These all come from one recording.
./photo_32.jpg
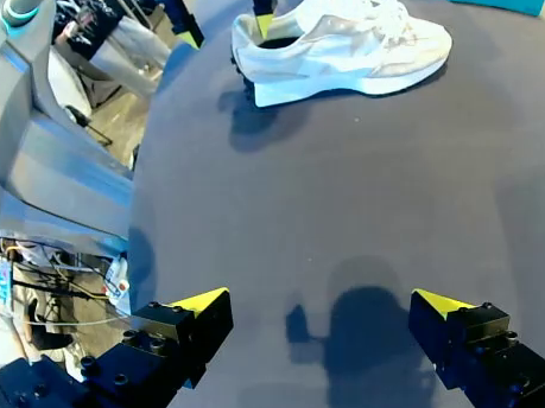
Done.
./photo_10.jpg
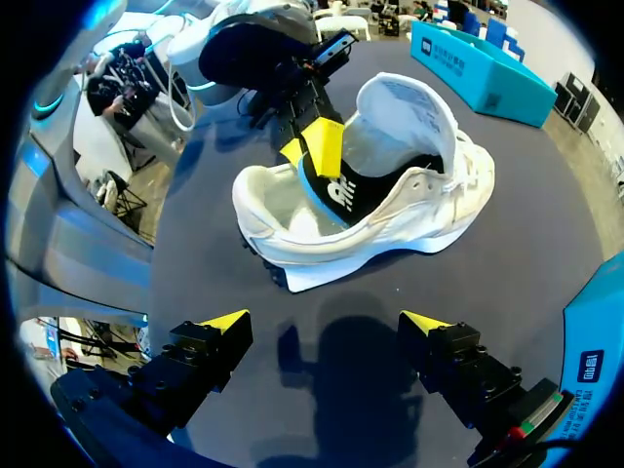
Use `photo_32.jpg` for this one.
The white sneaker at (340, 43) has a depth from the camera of 9 inches.
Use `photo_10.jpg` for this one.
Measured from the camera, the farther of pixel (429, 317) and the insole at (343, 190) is pixel (429, 317).
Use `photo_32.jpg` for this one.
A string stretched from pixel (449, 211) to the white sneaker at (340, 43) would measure 8 inches.
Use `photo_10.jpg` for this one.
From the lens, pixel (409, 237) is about 6 inches away.
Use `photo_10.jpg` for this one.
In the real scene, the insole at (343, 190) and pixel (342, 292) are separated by 4 inches, point to point.
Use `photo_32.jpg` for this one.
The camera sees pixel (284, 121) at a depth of 12 inches.
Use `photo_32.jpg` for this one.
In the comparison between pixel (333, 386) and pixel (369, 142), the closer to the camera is pixel (333, 386).
